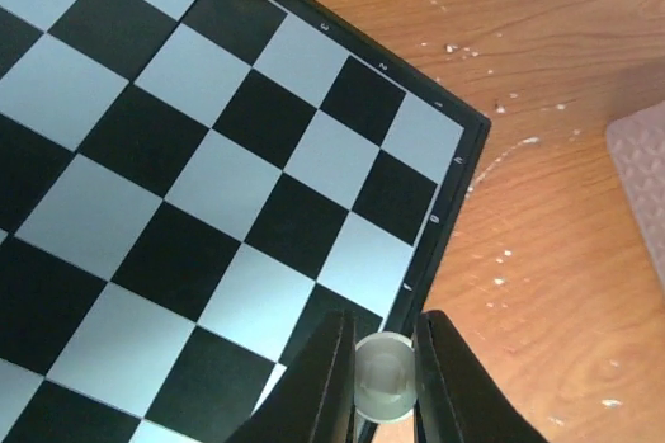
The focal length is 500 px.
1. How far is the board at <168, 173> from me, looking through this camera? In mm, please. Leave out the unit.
177
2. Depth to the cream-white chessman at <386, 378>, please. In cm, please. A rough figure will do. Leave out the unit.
7
